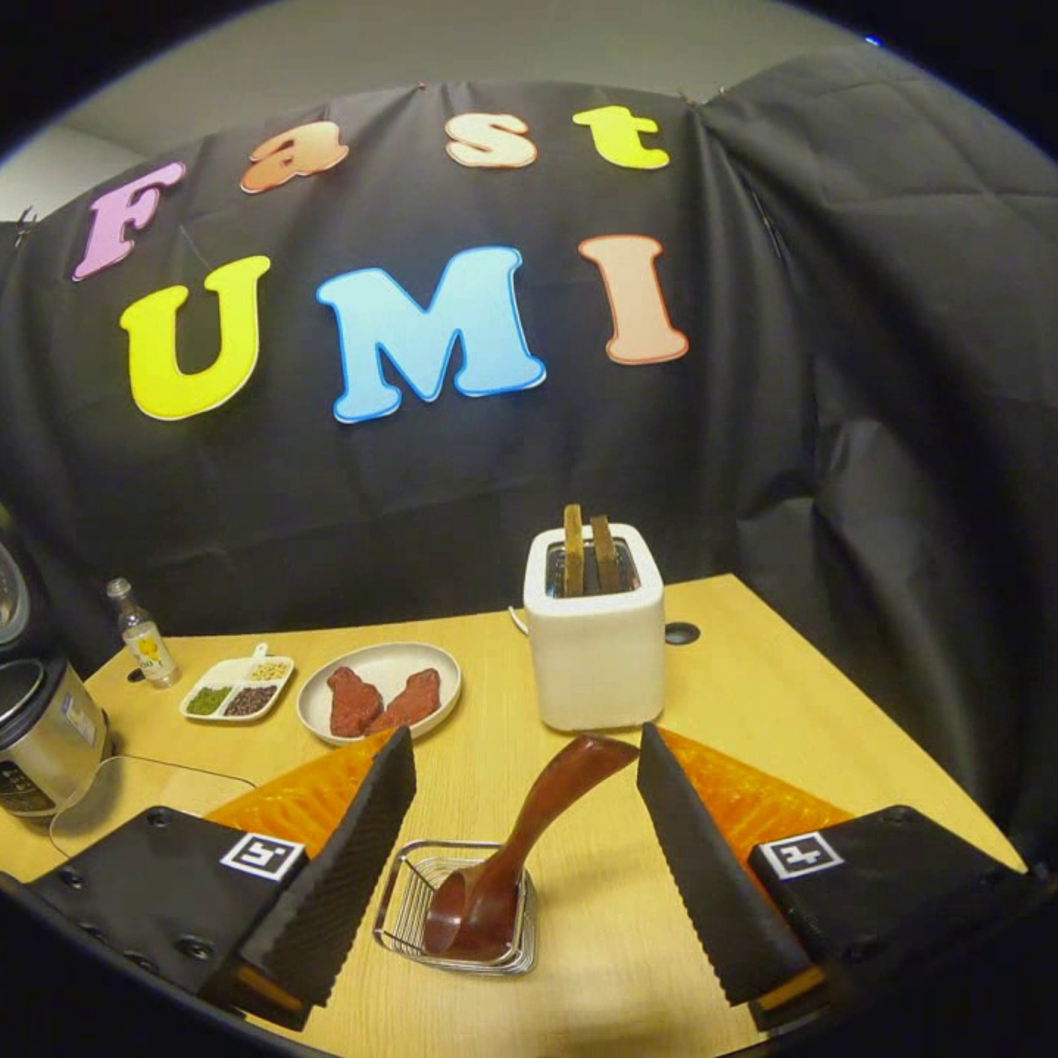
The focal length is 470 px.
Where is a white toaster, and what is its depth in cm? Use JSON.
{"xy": [599, 648], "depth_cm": 37.3}
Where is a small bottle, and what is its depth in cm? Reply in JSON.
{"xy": [141, 636], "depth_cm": 52.3}
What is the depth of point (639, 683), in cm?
38.6
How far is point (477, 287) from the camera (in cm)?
72.3
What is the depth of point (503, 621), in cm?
66.7
